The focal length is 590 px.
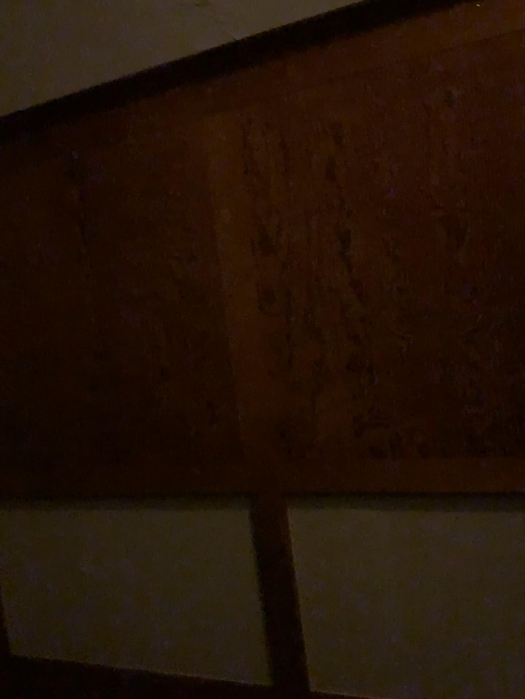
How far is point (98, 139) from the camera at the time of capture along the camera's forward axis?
6.45 ft

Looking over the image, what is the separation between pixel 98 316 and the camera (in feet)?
6.64

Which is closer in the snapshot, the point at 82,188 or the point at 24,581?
the point at 82,188

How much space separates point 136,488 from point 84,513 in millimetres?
309

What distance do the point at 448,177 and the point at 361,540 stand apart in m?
1.09

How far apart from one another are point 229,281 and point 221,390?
0.35 metres

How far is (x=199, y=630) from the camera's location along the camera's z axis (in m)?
2.05

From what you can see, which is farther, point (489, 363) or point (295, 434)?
point (295, 434)

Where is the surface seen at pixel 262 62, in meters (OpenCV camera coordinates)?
(0.00, -0.83, 1.74)

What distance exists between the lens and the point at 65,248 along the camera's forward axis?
206 centimetres

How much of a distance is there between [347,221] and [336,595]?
3.78 ft

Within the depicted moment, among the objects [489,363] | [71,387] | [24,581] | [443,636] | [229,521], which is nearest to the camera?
[489,363]

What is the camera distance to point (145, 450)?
2.02 m

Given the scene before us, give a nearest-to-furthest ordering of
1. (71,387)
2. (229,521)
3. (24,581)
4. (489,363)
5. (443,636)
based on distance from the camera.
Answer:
(489,363) < (443,636) < (229,521) < (71,387) < (24,581)

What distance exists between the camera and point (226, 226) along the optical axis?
6.00ft

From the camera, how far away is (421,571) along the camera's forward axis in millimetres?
1733

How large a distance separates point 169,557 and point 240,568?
276 millimetres

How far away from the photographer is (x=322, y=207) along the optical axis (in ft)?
5.64

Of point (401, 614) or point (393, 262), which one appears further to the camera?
point (401, 614)

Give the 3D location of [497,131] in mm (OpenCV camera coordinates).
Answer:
(617, -551, 1531)

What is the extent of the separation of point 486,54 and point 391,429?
1038 millimetres

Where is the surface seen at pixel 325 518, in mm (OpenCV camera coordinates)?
(201, 554, 1836)

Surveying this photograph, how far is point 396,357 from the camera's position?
5.52ft
